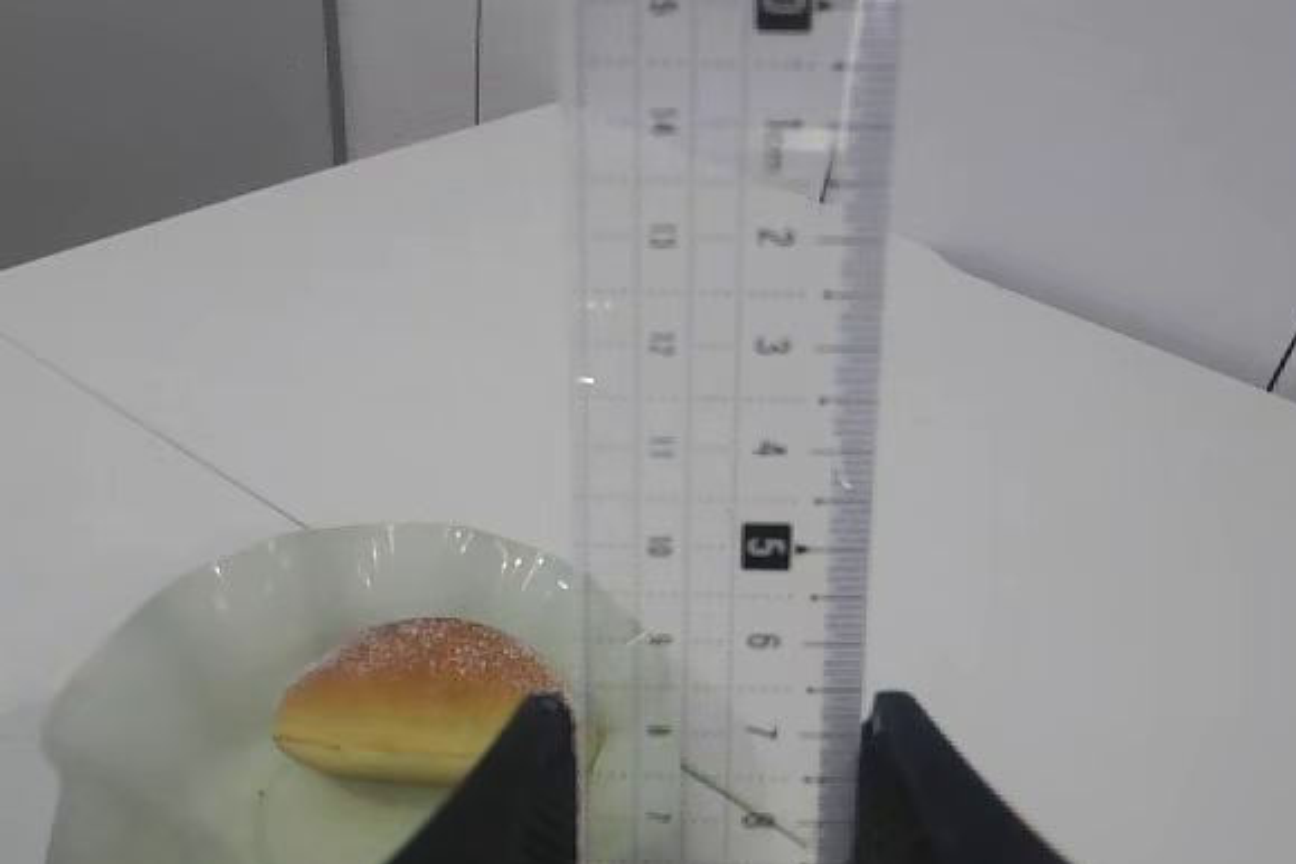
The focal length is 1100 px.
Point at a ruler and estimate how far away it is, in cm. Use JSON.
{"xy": [733, 121], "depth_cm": 9.7}
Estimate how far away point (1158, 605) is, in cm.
60.8
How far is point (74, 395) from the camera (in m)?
0.623
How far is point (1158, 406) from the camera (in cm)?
78.9
